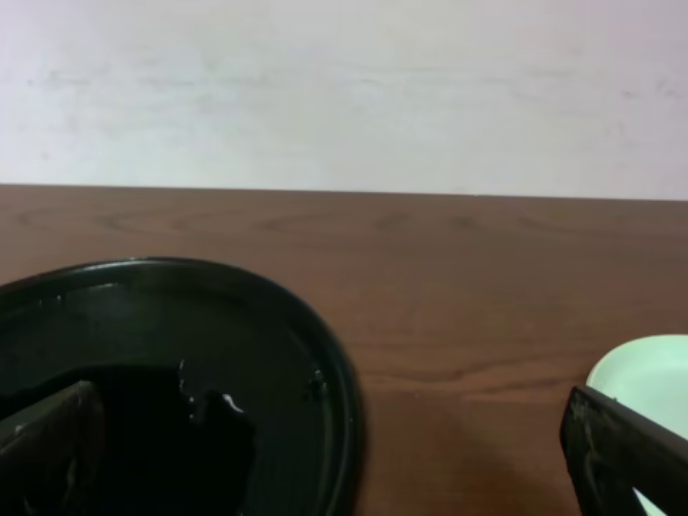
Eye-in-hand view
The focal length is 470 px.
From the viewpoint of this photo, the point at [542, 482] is 262 mm away.
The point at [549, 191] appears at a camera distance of 641 mm.
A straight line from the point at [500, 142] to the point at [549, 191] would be 101 mm long.
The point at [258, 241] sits 514 mm from the camera.
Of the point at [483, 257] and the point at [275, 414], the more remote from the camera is the point at [483, 257].
